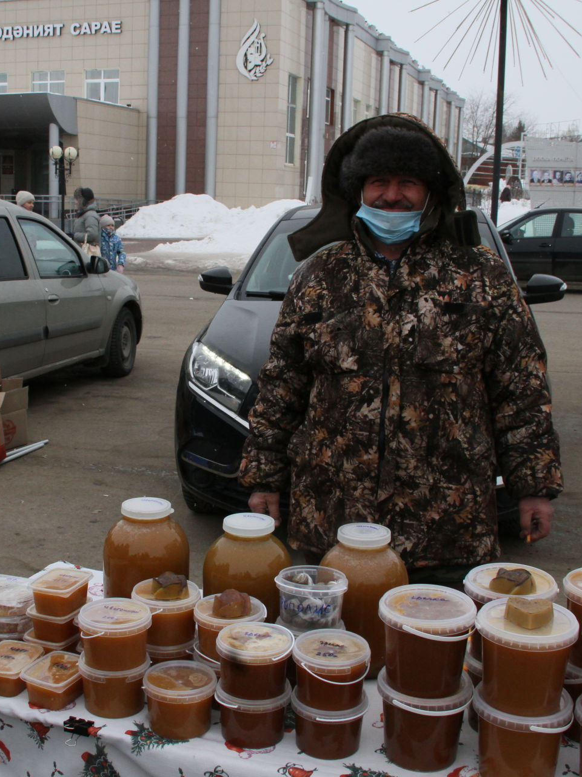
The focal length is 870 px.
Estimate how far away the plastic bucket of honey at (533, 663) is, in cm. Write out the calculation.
Edge pixels: (525, 597), (525, 716)
Actual size ~ 21.9 cm
Size in the image = 716 - 597 = 119 px
Distance = focal length * actual size / size in the image = 870 * 21.9 / 119 = 160.1 cm
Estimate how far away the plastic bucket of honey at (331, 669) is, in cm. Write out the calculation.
Edge pixels: (331, 628), (331, 710)
Actual size ~ 16.2 cm
Size in the image = 710 - 628 = 82 px
Distance = focal length * actual size / size in the image = 870 * 16.2 / 82 = 171.9 cm
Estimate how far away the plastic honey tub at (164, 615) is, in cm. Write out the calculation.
Edge pixels: (131, 597), (201, 597)
Actual size ~ 15.7 cm
Size in the image = 201 - 131 = 70 px
Distance = focal length * actual size / size in the image = 870 * 15.7 / 70 = 195.1 cm
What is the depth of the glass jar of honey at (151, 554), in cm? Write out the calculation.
Edge pixels: (129, 498), (129, 598)
Actual size ~ 24.0 cm
Size in the image = 598 - 498 = 100 px
Distance = focal length * actual size / size in the image = 870 * 24.0 / 100 = 208.8 cm
